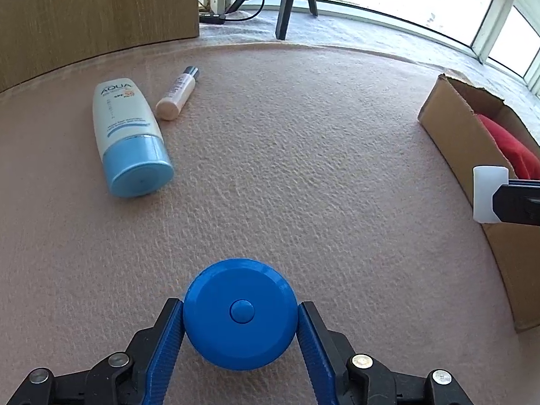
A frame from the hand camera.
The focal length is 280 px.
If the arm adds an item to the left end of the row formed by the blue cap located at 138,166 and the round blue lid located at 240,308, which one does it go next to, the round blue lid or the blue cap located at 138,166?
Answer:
the blue cap
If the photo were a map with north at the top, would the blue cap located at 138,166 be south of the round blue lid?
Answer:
no
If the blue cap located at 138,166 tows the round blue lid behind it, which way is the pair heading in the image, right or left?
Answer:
left
